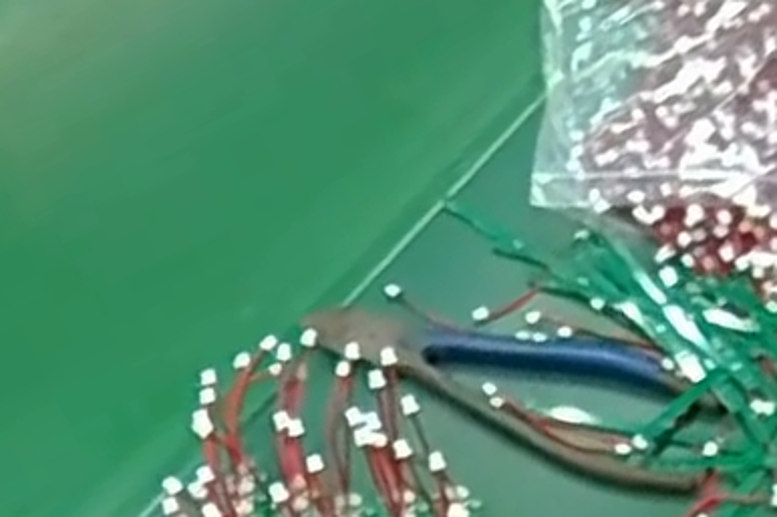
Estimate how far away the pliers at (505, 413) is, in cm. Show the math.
Edges: (318, 312), (697, 493)
Actual size across the line of sight ≈ 14.9 cm
Size in the image = √((697 - 318)² + (493 - 312)²) = 420 px
Focal length ≈ 1370 px
Depth = focal length · actual size / size in the image = 1370 · 14.9 / 420 = 48.6 cm
